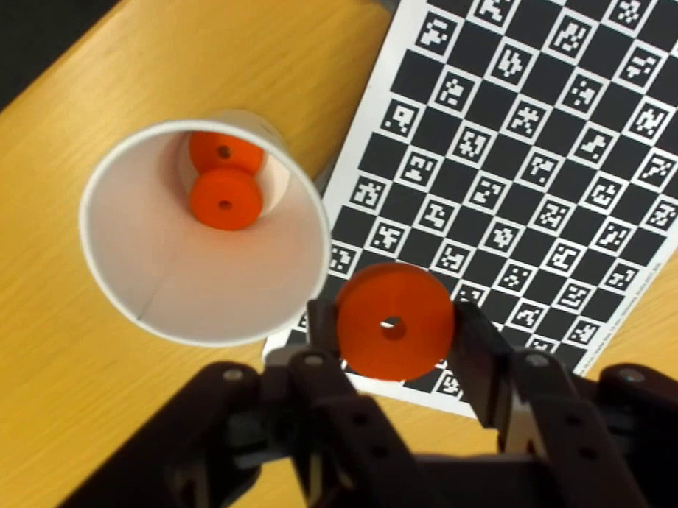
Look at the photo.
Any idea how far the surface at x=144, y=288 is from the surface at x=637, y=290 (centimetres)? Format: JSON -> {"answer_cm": 27.7}
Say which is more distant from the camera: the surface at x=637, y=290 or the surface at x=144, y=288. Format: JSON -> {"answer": "surface at x=637, y=290"}
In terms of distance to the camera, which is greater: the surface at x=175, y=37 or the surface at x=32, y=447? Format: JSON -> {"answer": "surface at x=32, y=447"}
